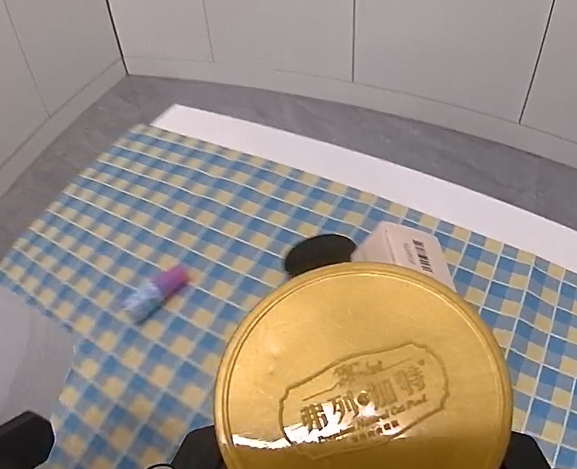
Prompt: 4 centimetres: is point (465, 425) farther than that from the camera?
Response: Yes

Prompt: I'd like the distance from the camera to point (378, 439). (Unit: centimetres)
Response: 7.3 centimetres

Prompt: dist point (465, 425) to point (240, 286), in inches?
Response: 11.1 inches

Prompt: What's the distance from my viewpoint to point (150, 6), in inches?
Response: 50.7 inches

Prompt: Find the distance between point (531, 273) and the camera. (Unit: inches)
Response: 12.6 inches

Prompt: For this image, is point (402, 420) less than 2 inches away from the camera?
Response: No

